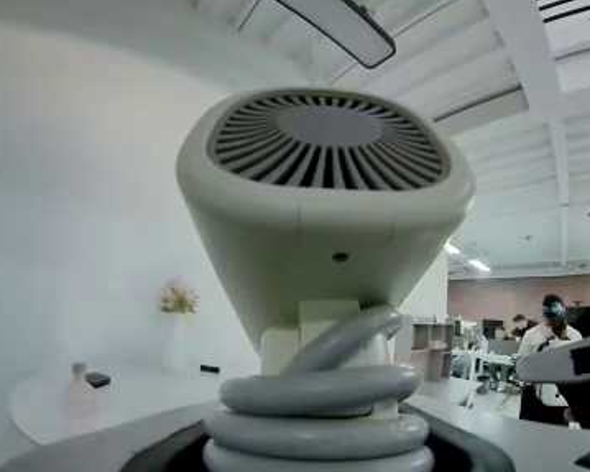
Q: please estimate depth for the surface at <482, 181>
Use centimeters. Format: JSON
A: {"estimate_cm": 232.7}
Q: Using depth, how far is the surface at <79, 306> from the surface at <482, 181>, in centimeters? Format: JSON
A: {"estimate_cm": 335.3}
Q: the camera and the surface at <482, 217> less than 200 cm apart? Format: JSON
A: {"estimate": false}
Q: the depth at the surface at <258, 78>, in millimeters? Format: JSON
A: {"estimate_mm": 1313}
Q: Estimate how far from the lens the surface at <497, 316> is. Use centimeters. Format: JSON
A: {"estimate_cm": 366.8}
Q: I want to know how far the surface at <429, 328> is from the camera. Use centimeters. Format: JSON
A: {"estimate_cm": 171.2}
